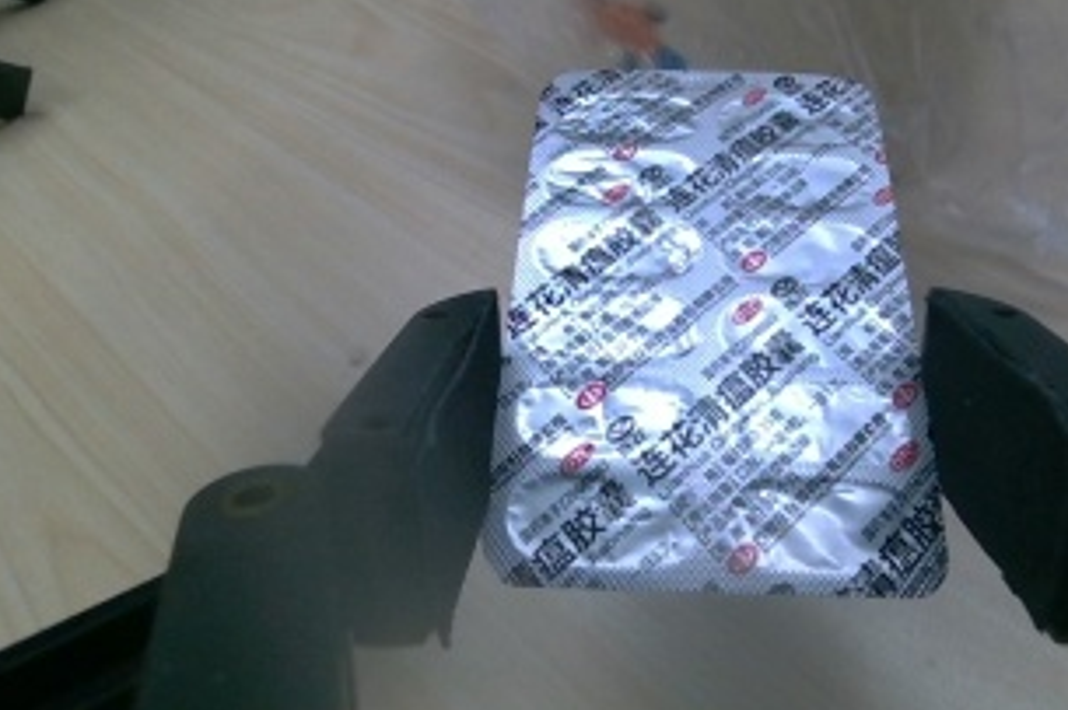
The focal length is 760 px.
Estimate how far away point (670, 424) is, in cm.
8.7
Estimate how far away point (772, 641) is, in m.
0.156
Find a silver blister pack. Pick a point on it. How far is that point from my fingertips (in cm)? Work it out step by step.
Where the fingertips would meet: pixel (706, 341), depth ≈ 11.2 cm
Silver blister pack: pixel (712, 449), depth ≈ 8.5 cm
Ahead = object depth − fingertip depth = 8.5 − 11.2 = -2.7 cm
Right of the fingertips ≈ -0.1 cm
Down from the fingertips ≈ 1.1 cm
Distance = √(ahead² + right² + down²) = √((-2.7)² + (-0.1)² + 1.1²) = 2.9 cm
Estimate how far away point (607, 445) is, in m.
0.086
